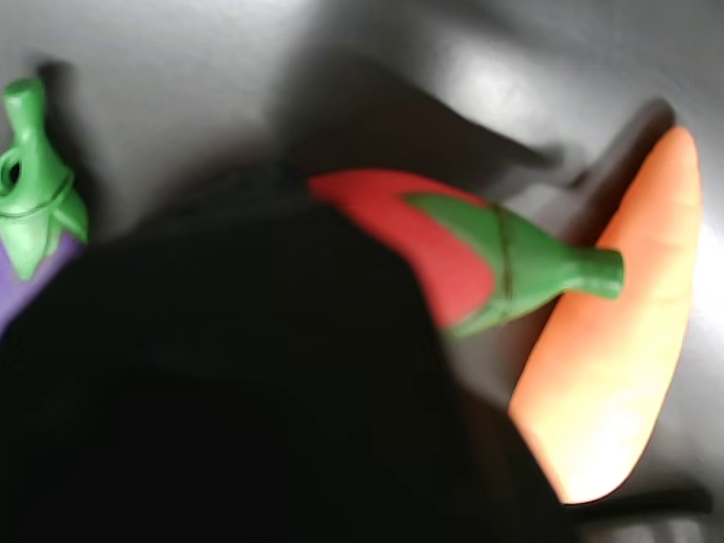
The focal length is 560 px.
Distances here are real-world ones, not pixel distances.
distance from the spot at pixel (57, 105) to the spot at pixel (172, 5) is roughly 0.040 meters
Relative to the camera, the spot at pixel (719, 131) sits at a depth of 0.112 meters.
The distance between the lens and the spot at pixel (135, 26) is 0.102 meters.
